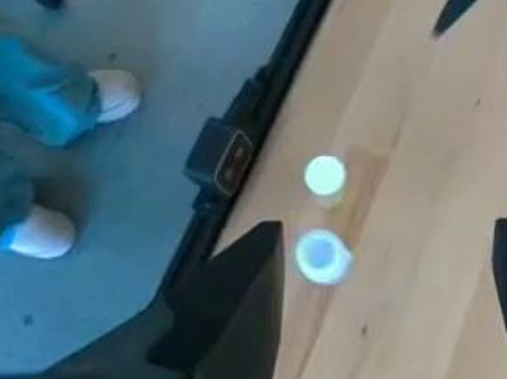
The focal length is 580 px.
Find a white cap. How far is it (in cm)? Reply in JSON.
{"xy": [322, 254], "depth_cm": 37.8}
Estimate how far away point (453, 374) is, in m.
0.405
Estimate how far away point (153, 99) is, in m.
1.387
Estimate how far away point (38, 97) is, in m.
1.122
